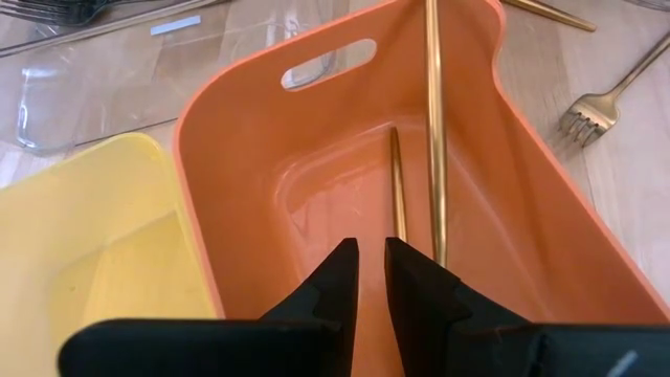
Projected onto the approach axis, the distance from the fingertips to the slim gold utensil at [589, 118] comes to 0.10 metres.
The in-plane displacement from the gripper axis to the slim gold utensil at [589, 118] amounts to 0.13 metres right and 0.03 metres up.
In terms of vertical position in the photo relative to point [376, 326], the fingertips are further up.
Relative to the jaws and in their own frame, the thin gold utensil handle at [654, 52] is 0.18 metres right, 0.07 metres up and 0.13 metres forward.
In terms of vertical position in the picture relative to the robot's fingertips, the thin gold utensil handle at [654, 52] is further up.
